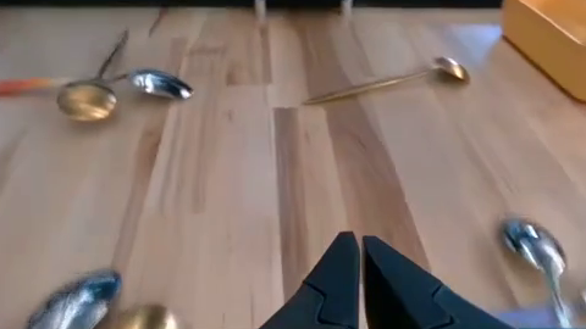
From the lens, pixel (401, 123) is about 332 millimeters away.
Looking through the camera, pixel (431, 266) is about 228 millimeters away.
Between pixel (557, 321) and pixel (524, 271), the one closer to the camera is pixel (557, 321).
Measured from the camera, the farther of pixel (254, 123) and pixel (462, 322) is pixel (254, 123).
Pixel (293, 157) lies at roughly 301 millimeters from the camera.
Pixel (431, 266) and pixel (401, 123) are 141 millimeters apart.
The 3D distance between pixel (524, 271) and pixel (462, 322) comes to 206 millimeters.
